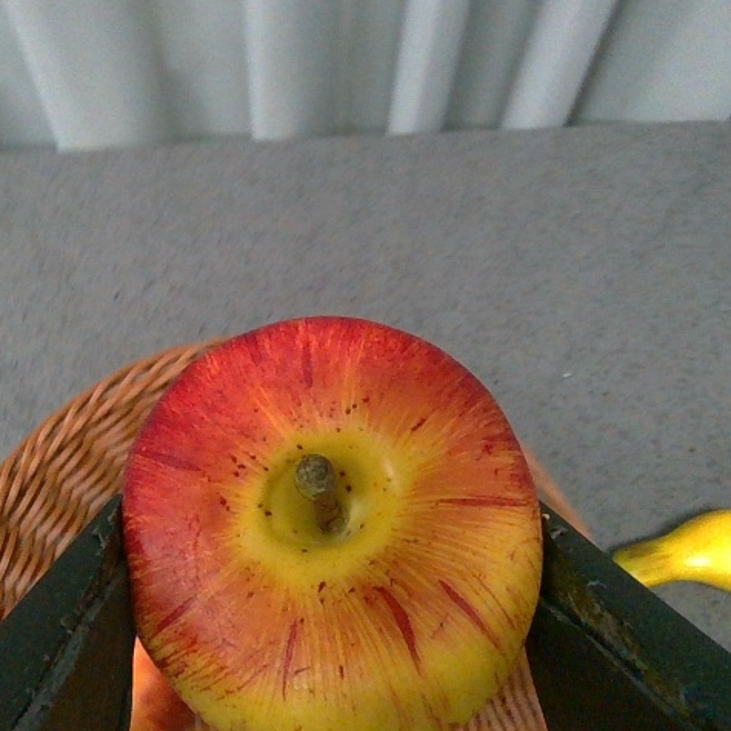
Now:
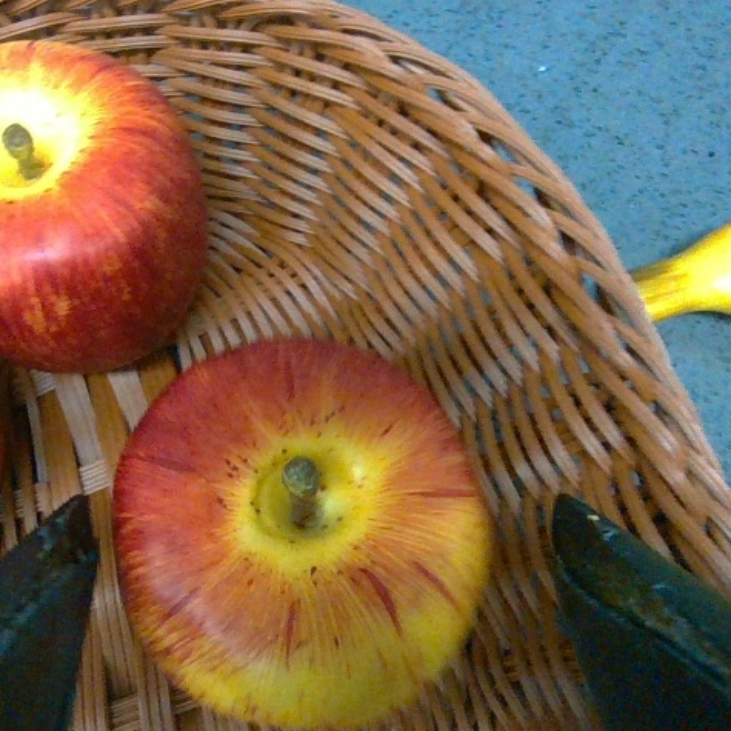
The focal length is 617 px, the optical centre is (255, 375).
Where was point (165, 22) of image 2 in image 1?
hidden
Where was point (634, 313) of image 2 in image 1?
hidden
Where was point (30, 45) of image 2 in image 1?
hidden
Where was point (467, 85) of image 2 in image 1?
hidden
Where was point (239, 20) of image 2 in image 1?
hidden
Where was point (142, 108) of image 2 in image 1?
hidden
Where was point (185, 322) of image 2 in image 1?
hidden
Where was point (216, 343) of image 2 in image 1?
hidden
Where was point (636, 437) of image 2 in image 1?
hidden
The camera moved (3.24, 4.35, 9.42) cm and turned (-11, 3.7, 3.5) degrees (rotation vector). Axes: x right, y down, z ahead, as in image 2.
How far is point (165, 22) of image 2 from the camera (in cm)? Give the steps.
Same point in image 1: hidden, so can't triangulate
Depth ≈ 15.8 cm
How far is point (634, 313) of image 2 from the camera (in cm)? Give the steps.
Same point in image 1: hidden, so can't triangulate
Depth ≈ 12.5 cm
